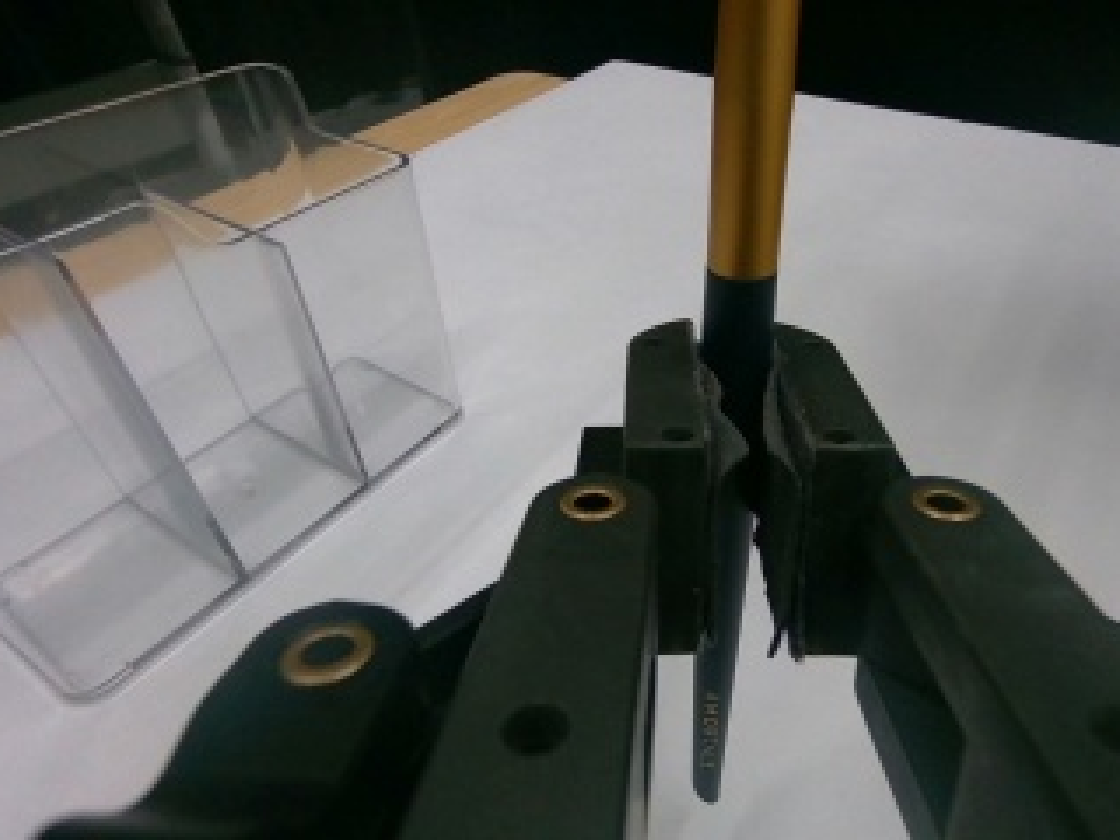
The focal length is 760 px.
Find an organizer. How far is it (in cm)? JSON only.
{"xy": [194, 372], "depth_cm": 16.6}
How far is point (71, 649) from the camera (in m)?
0.168
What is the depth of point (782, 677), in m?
0.181
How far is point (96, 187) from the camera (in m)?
0.187
